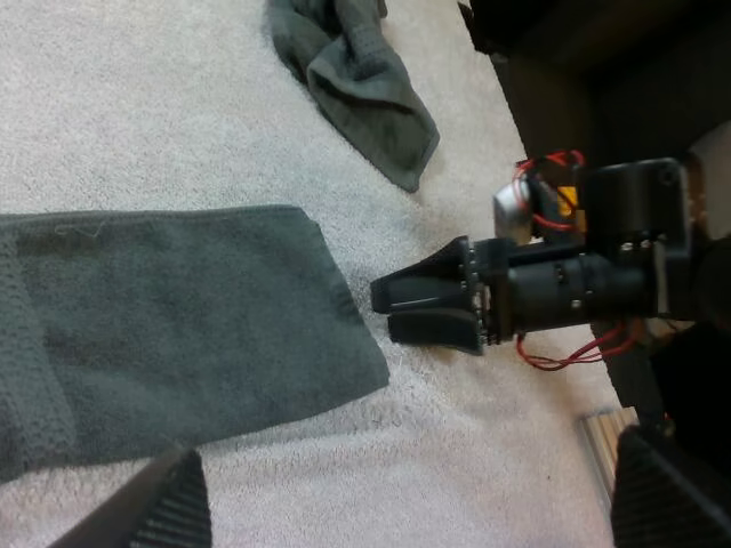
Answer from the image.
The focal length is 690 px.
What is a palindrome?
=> A palindrome is a word or phrase that reads the same forwards and backwards, such as "level".
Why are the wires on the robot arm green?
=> The wires that are plain to see on the robot arm are red, not green.
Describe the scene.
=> A black robot arm with a gripper reaches in from the right over a pale, fuzzy surface. A dark grey-green cloth lies flat on the left, and another cloth is bunched up near the top. Blurry dark shapes show at the bottom corners.
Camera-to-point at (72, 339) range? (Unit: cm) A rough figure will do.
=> 33 cm.
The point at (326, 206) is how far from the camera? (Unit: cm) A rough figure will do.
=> 48 cm.
